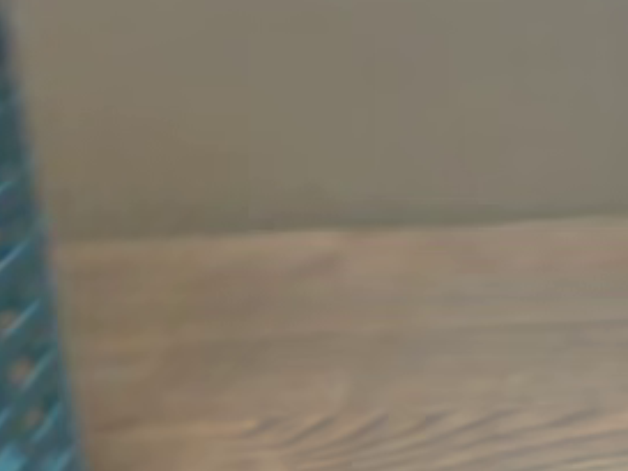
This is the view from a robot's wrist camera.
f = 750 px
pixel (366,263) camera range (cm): 58.7
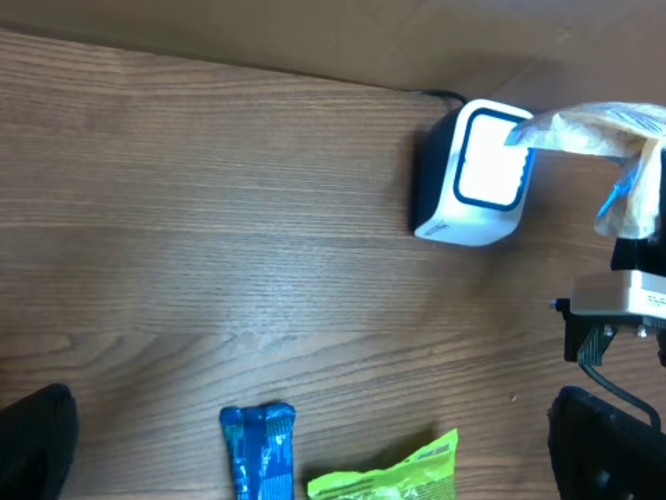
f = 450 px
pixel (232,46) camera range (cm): 41.8
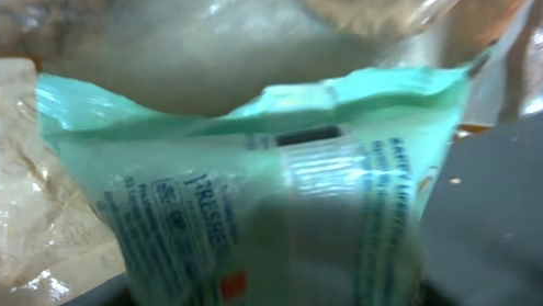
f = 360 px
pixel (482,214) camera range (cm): 15.3
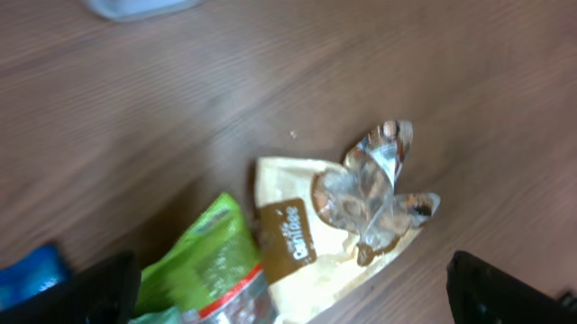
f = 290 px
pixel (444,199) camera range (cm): 37.8
